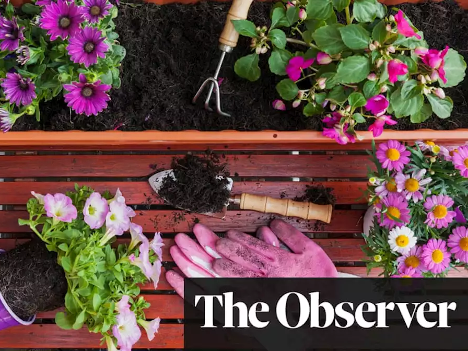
Input: How long is it, the garden trowel near (258, 202)?
A. 17.1 inches B. 10.8 inches
Output: B. 10.8 inches
Input: How far back from the lens is the pot rim near (0, 292)?
A. 16.2 inches B. 29.9 inches C. 55.2 inches
Output: B. 29.9 inches
